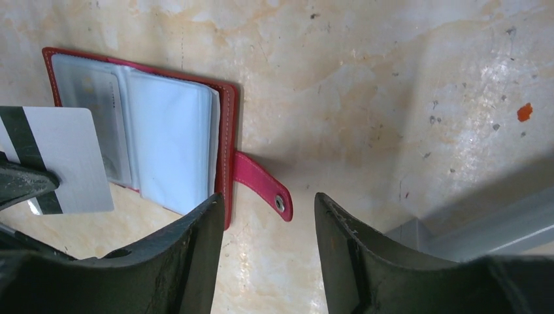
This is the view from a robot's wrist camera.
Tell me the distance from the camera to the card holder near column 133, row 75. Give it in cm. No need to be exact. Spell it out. eighteen centimetres
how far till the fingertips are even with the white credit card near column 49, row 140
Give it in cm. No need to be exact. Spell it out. four centimetres
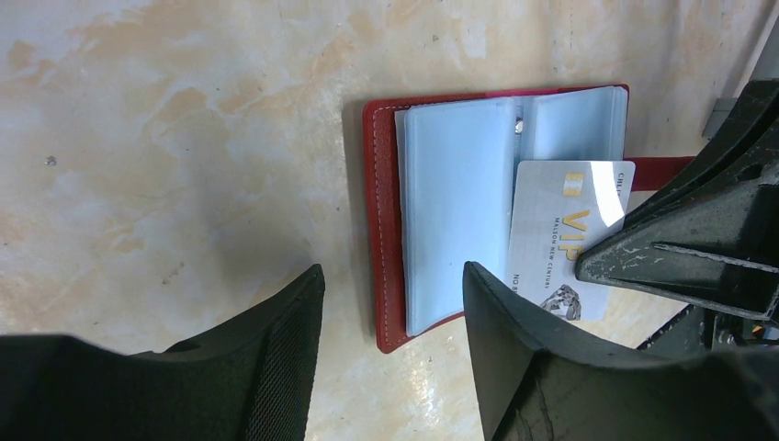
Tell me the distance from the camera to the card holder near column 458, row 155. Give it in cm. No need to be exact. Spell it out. sixteen centimetres
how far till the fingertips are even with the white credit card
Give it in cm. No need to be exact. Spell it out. five centimetres
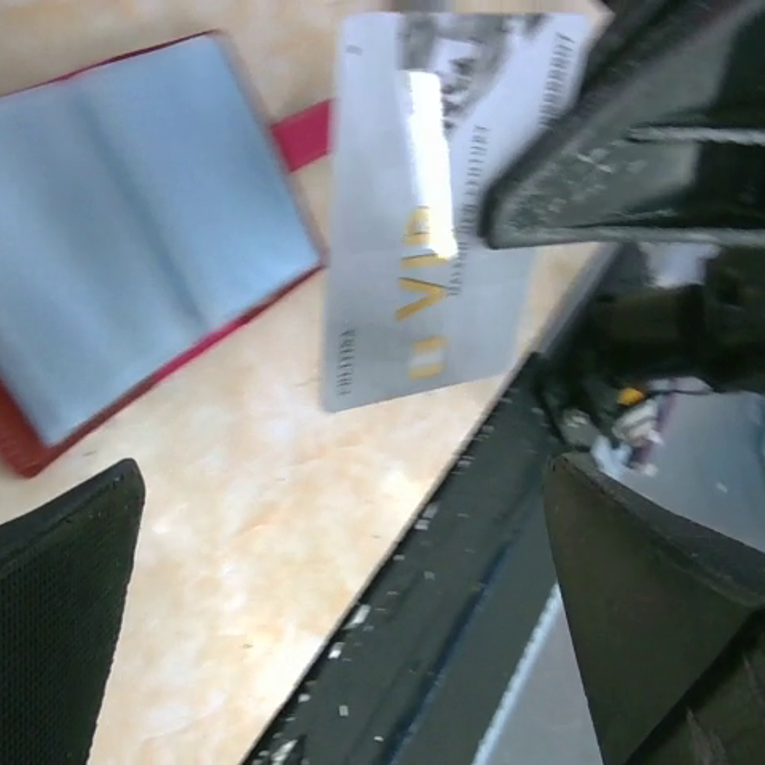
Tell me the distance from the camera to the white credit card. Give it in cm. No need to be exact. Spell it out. seventeen centimetres
